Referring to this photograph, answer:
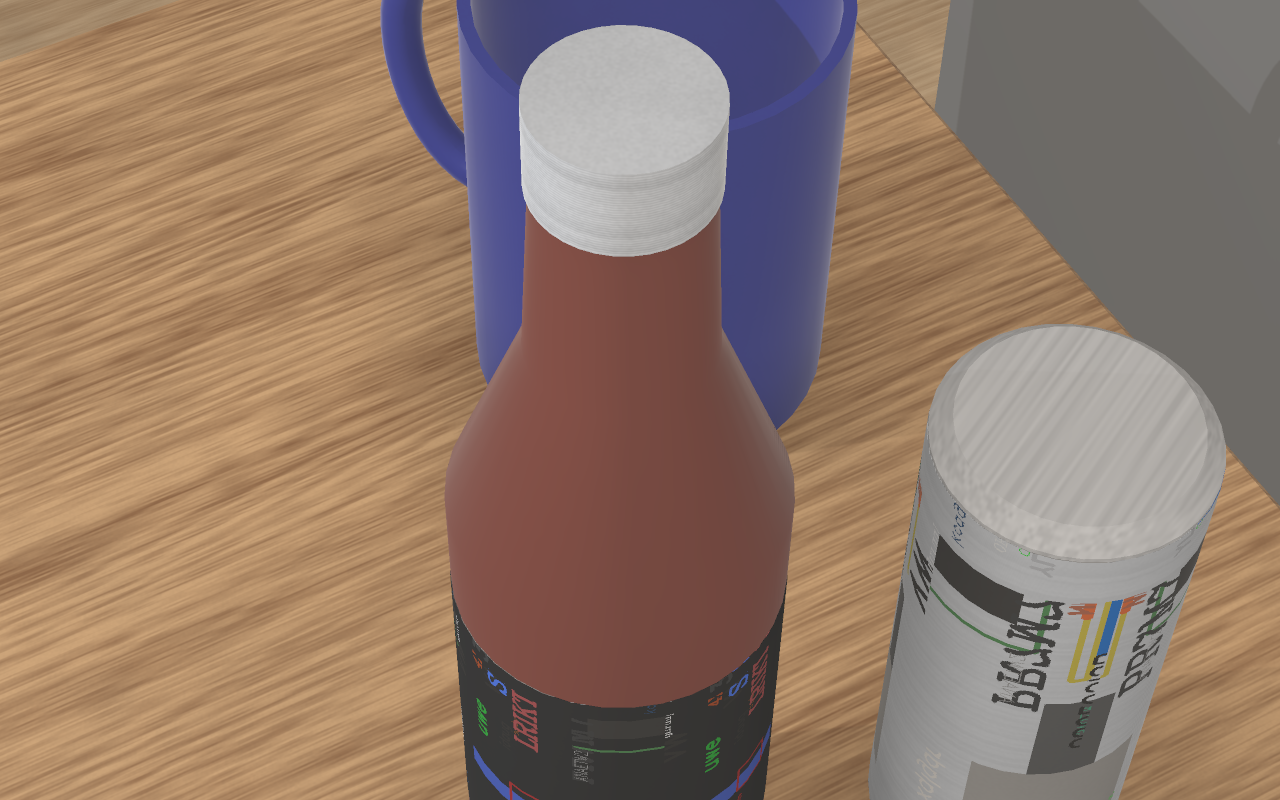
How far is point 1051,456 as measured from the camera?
0.44m

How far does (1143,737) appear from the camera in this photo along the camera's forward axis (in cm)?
55.7

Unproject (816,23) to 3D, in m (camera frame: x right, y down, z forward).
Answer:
(0.040, -0.086, 0.567)

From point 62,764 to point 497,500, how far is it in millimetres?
188

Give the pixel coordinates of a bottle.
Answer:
(620, 459)

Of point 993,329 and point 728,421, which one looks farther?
point 993,329

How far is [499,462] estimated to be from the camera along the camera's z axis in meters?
0.40

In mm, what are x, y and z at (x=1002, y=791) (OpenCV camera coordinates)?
(72, 77, 492)

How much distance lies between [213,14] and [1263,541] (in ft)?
1.05

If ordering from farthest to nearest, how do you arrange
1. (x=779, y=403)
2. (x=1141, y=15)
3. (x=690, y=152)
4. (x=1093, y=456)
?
1. (x=1141, y=15)
2. (x=779, y=403)
3. (x=1093, y=456)
4. (x=690, y=152)

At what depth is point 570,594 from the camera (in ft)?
1.33

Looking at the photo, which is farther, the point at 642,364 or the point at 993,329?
the point at 993,329

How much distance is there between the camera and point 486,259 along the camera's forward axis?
1.888ft

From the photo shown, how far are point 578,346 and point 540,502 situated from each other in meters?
0.03

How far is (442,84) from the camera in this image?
0.68 m

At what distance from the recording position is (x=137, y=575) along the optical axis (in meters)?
0.58

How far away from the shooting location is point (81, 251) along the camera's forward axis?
0.64m

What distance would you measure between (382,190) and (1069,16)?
28.3 cm
